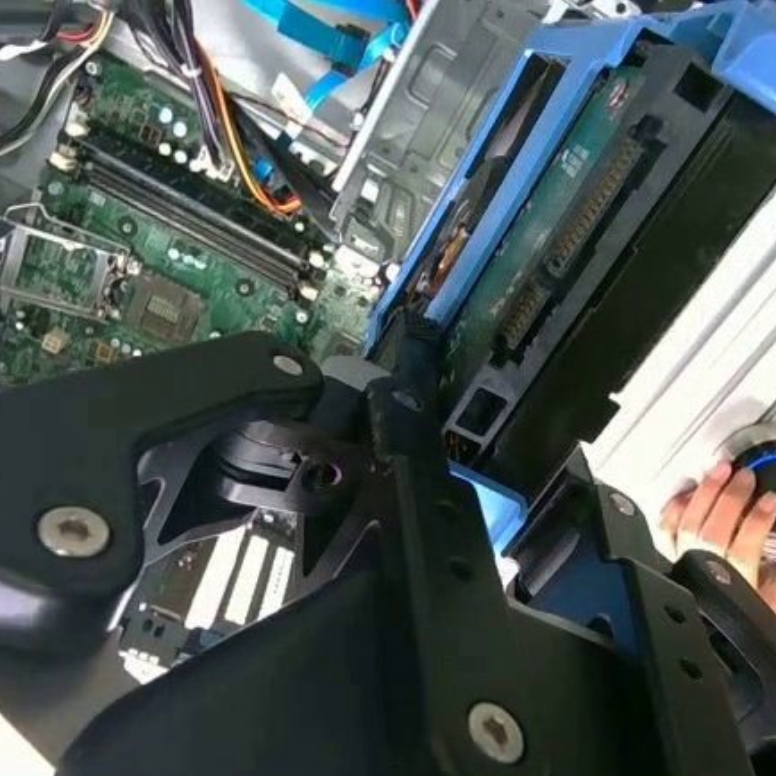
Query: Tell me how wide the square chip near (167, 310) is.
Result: 40mm
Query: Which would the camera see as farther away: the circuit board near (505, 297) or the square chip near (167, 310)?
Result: the square chip
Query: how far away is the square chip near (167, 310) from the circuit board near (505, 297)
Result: 360mm
